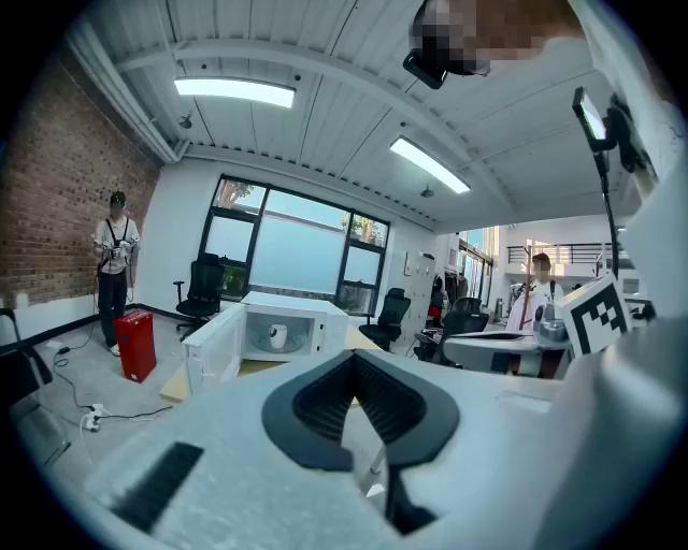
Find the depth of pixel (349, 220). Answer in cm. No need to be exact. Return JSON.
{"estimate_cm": 297}
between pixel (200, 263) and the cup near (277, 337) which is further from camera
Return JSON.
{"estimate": "pixel (200, 263)"}
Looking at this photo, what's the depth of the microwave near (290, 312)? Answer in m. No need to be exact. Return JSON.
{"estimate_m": 0.61}
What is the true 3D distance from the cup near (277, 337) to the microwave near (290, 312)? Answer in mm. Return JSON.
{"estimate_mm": 151}
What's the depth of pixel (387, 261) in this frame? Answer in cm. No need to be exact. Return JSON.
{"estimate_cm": 314}
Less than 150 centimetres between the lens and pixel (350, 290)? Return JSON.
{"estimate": false}
